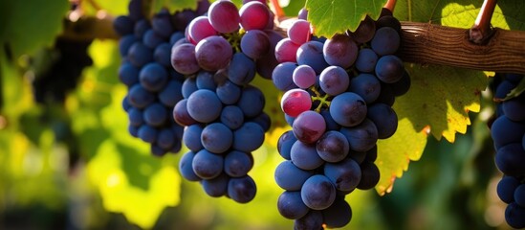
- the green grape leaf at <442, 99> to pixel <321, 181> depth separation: 7.8 centimeters
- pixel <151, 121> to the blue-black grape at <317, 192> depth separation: 16.7 centimeters
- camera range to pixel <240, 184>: 58.2 centimeters
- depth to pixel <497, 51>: 52.7 centimeters
